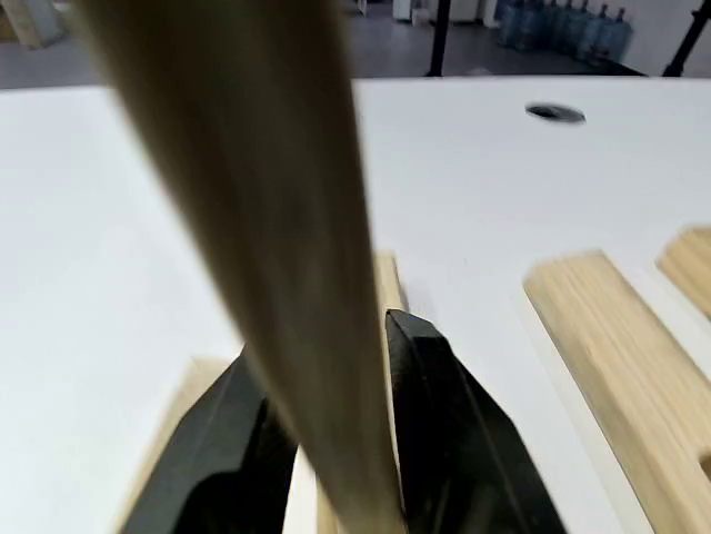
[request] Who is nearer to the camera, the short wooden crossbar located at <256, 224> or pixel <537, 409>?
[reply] The short wooden crossbar located at <256, 224>
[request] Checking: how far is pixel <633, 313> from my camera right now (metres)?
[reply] 0.140 m
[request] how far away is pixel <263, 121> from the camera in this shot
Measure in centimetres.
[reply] 4.0 cm
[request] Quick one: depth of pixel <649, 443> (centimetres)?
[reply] 10.6 cm
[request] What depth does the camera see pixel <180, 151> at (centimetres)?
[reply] 3.8 cm
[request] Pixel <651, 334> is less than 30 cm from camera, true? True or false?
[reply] True
